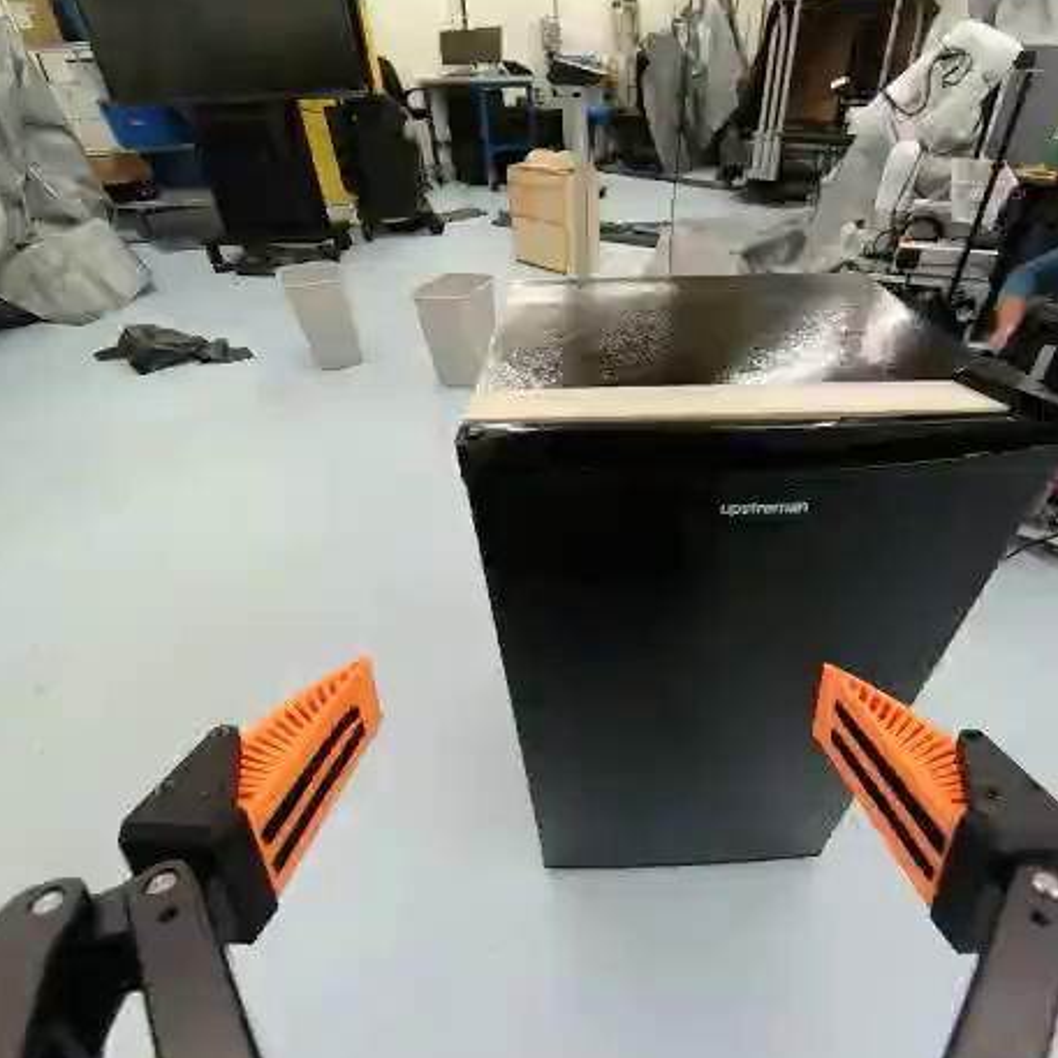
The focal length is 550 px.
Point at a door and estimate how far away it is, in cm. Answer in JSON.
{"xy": [732, 647], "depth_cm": 55.9}
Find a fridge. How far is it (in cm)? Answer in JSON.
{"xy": [709, 329], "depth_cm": 57.3}
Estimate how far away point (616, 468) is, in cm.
42.1
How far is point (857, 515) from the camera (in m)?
0.453
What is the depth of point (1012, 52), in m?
1.647
